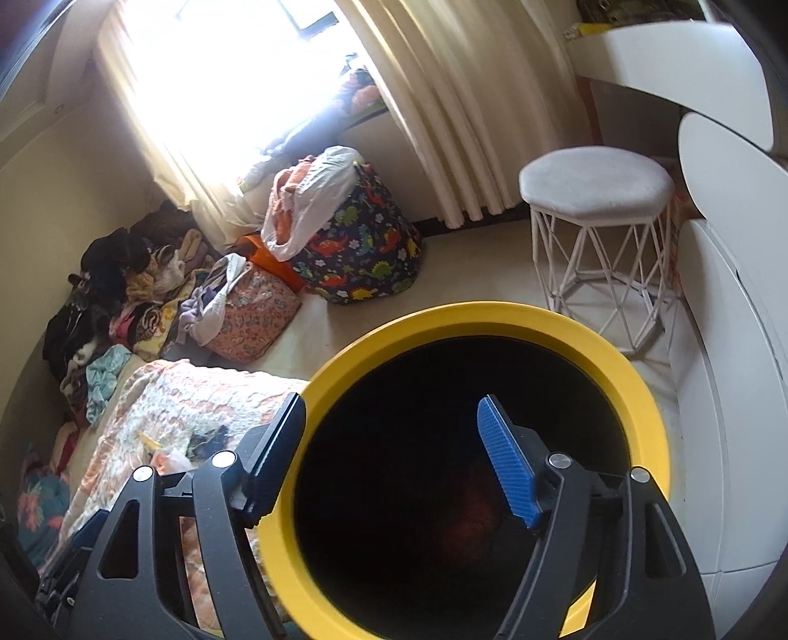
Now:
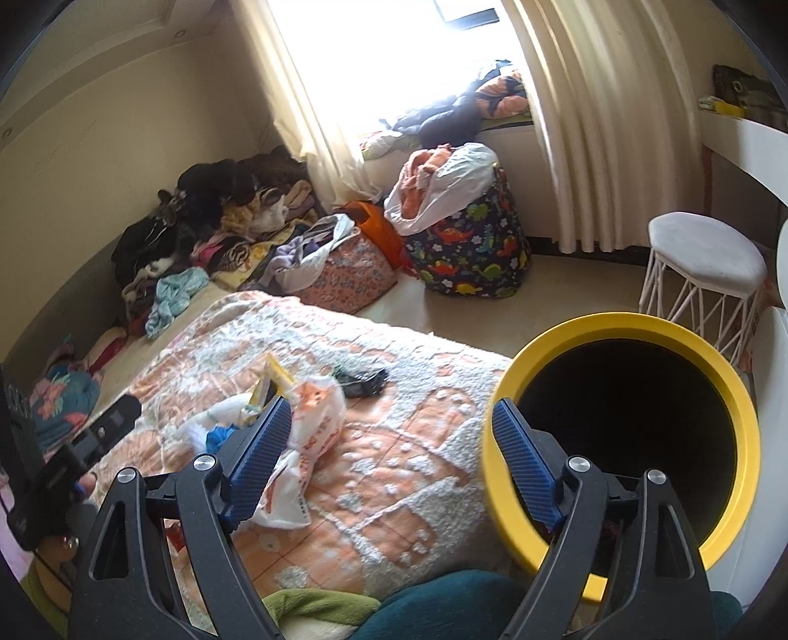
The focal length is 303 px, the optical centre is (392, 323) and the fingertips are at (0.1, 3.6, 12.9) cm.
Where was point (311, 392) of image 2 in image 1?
[160, 464]
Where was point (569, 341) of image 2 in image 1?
[371, 359]
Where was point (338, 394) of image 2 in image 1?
[179, 459]
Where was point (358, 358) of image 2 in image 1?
[210, 417]
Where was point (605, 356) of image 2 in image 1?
[436, 359]
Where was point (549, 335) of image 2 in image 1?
[341, 357]
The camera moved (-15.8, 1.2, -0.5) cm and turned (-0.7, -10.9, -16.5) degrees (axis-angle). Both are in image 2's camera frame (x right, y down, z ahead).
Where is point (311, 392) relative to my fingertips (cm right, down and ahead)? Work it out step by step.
Match in image 1: (160, 464)
Lens distortion: too large to triangulate
Depth ≈ 29.1 cm
Right of the camera ≈ -8.0 cm
Down from the camera ≈ 6.9 cm
From the fingertips = (right, down, depth) - fingertips = (-8.0, 6.9, 29.1) - (0.1, 3.6, 12.9) = (-8.1, 3.3, 16.2) cm
Is that point where the fingertips would close? no
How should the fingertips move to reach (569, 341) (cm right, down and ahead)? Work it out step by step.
Match in image 1: (371, 359)
Lens distortion: too large to triangulate
Depth ≈ 25.5 cm
Right of the camera ≈ 17.1 cm
Down from the camera ≈ 1.8 cm
From the fingertips = (right, down, depth) - fingertips = (17.1, 1.8, 25.5) - (0.1, 3.6, 12.9) = (17.0, -1.8, 12.6) cm
Is that point where the fingertips would close? no
